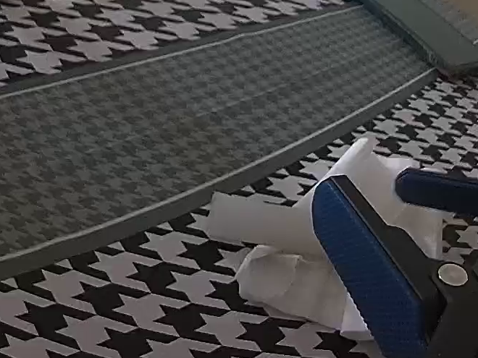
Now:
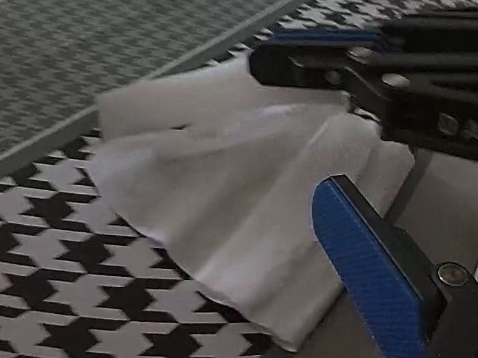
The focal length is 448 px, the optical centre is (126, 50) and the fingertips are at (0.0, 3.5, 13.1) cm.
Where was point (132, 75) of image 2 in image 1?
[273, 145]
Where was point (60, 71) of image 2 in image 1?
[210, 134]
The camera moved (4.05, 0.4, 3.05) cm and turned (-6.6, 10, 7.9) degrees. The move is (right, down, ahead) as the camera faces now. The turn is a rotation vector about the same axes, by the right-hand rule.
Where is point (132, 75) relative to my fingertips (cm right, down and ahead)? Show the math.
Same point in image 1: (273, 145)
Lens distortion: too large to triangulate
Depth: about 22.1 cm
Right of the camera = (x - centre x) * depth / focal length = (132 - 126) * 22.1 / 448 = 0.3 cm
Down from the camera = (y - centre y) * depth / focal length = (75 - 50) * 22.1 / 448 = 1.2 cm
Offset = (right, down, depth) - fingertips = (0.3, 1.2, 22.1) - (0.0, 3.5, 13.1) = (0.3, -2.3, 9.0) cm
Between the fingers? no
